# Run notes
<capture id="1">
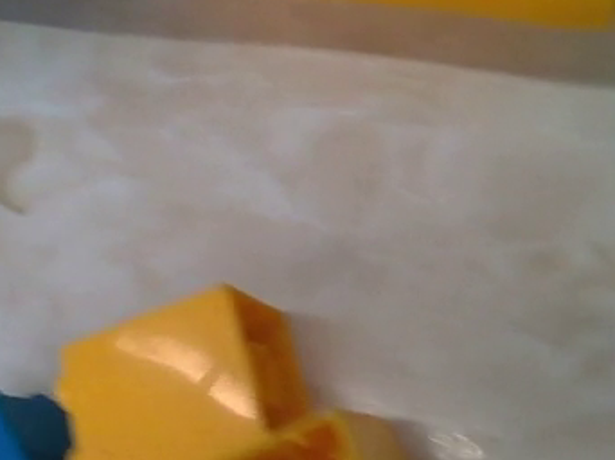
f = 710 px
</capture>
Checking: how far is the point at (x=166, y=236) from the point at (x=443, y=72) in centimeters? 7.6
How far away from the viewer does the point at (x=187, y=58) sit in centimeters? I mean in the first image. 18.9
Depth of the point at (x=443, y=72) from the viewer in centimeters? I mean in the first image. 16.5
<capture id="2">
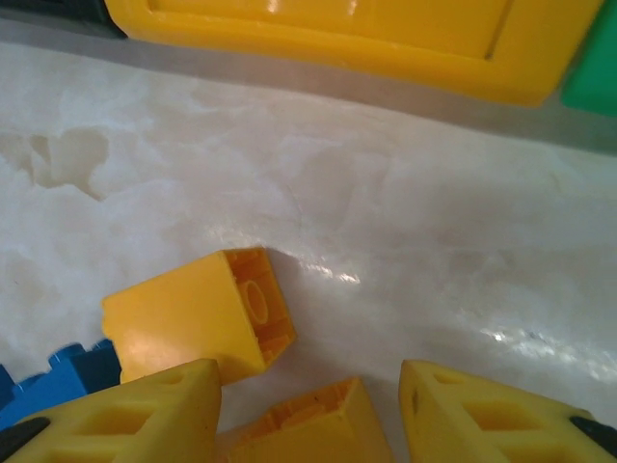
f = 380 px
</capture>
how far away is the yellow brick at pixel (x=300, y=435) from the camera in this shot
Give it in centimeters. 8.2
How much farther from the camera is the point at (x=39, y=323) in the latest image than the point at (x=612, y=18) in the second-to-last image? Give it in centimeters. 2.0
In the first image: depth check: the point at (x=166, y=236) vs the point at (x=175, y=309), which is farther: point at (x=166, y=236)
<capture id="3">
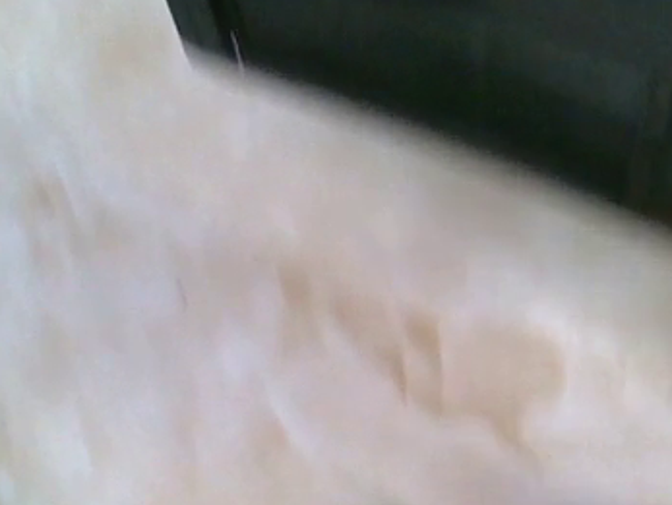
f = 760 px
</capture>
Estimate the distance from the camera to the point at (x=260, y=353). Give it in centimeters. 19.5
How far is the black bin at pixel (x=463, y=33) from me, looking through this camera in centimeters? 12.8
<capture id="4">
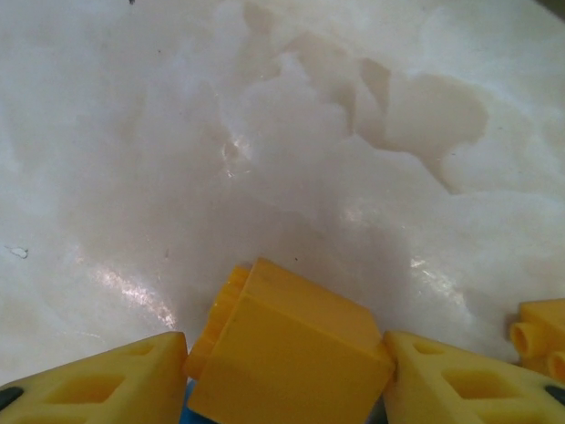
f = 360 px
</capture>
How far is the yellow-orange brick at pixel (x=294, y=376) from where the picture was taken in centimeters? 8.0
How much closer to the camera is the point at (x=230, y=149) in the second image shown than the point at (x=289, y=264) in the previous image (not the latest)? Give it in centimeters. 6.0
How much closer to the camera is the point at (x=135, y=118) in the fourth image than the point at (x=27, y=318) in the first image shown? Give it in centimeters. 7.6
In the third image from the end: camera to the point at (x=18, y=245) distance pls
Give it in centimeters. 15.3
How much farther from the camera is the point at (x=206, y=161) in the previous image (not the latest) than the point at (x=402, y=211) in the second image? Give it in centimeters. 9.4
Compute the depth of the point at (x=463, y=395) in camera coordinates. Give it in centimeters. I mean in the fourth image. 7.2
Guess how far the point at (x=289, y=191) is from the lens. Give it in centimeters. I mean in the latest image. 10.6
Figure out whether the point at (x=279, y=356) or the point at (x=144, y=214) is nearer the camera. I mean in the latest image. point at (x=279, y=356)
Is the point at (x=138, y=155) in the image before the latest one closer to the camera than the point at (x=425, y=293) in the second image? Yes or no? No.
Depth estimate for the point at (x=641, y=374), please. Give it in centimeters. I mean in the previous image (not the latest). 14.7
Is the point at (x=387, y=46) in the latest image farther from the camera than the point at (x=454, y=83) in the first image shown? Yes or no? No.
